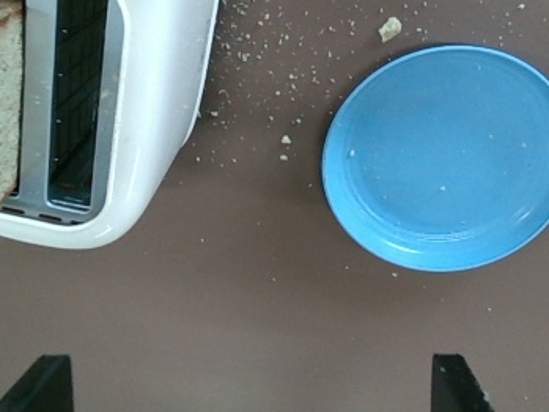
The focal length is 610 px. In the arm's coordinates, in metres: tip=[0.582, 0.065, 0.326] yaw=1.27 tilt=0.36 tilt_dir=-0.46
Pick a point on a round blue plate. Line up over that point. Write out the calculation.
Round blue plate: pixel (450, 158)
Where the gripper would land: (303, 31)
Error right in the picture: about 0.119 m
Error up in the picture: about -0.103 m
Picture right, in the arm's axes = (cos(yaw), sin(yaw)) = (cos(1.27), sin(1.27)) = (0.296, 0.955)
Picture up, in the arm's axes = (-sin(yaw), cos(yaw)) = (-0.955, 0.296)
Move = error right * picture right + error up * picture up = 0.119 * (0.296, 0.955) + (-0.103) * (-0.955, 0.296) = (0.134, 0.083) m
New position = tip + move = (0.582, 0.065) + (0.134, 0.083) = (0.716, 0.148) m
Distance to move = sqrt(0.134^2 + 0.083^2) = 0.158 m
Lined up to begin with (within 0.02 m)? 0.158 >= 0.02, so no
